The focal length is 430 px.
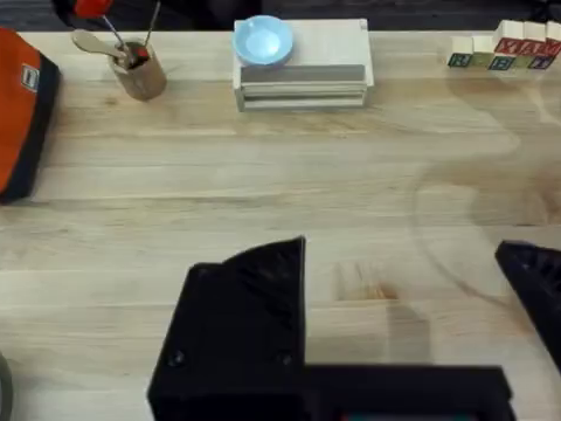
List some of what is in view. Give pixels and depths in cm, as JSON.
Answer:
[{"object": "orange pouch", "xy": [1, 111], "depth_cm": 54.0}, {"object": "letter blocks", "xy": [511, 47], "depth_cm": 57.9}]

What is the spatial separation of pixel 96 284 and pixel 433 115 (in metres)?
0.500

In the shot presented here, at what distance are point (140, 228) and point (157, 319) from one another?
11.8cm

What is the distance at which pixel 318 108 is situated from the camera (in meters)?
0.600

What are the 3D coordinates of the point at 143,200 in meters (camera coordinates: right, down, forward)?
(-0.178, -0.013, 0.567)

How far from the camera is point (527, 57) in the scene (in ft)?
1.953

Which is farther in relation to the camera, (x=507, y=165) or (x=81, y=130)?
(x=81, y=130)

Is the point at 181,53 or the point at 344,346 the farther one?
the point at 181,53

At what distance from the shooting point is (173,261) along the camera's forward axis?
0.538 meters

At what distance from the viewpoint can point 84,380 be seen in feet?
1.619

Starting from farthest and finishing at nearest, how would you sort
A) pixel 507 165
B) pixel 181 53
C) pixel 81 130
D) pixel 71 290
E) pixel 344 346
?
pixel 181 53
pixel 81 130
pixel 507 165
pixel 71 290
pixel 344 346

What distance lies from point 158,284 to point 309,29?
393 millimetres

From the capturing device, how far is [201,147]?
1.940ft

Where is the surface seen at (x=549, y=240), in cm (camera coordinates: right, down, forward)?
(34.7, 3.8, 52.7)

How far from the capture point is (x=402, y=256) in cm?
52.8

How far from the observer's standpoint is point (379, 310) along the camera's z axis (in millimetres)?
506

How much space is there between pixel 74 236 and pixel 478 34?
628mm

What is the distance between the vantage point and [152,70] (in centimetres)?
58.4
